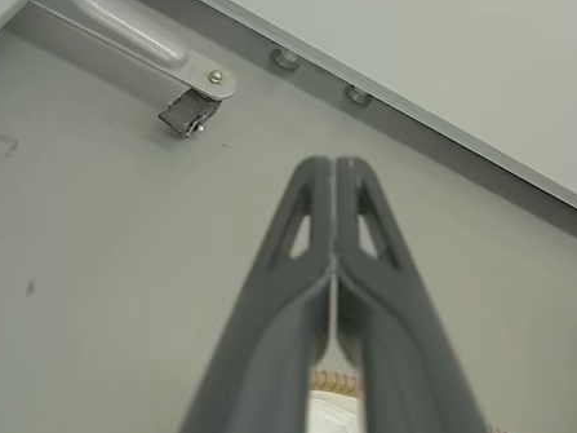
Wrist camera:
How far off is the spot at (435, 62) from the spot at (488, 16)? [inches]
3.2 inches
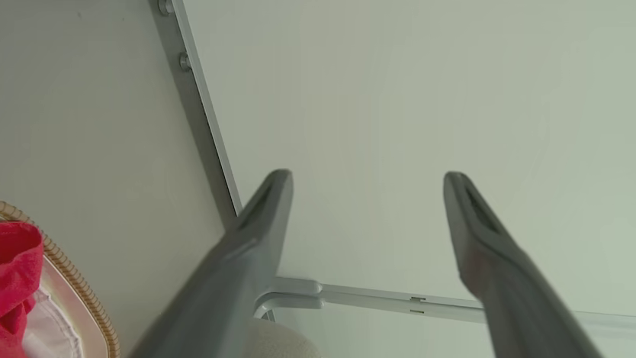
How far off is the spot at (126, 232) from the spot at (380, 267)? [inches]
20.5 inches
